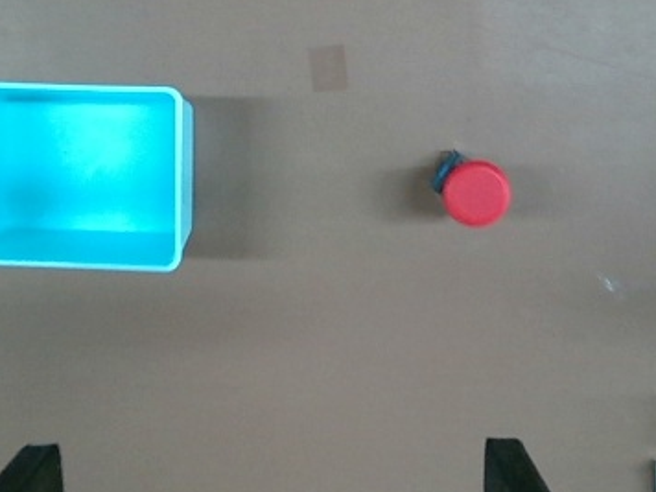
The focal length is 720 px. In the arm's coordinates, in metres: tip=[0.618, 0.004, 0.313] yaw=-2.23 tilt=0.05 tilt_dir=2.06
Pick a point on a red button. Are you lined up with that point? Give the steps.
Red button: pixel (478, 194)
Where the gripper would land: (317, 216)
Gap right in the picture ≈ 0.094 m
Gap up in the picture ≈ 0.024 m
Picture right, in the arm's axes = (cos(yaw), sin(yaw)) = (cos(-2.23), sin(-2.23)) = (-0.612, -0.790)
Picture up, in the arm's axes = (-sin(yaw), cos(yaw)) = (0.790, -0.612)
Move = gap right × picture right + gap up × picture up = 0.094 × (-0.612, -0.790) + 0.024 × (0.790, -0.612) = (-0.039, -0.089) m
Target = tip + move = (0.618, 0.004) + (-0.039, -0.089) = (0.579, -0.085) m
Distance to move = √((-0.039)² + (-0.089)²) = 0.097 m
Lined up (within 0.02 m)? 0.097 ≥ 0.02, so no
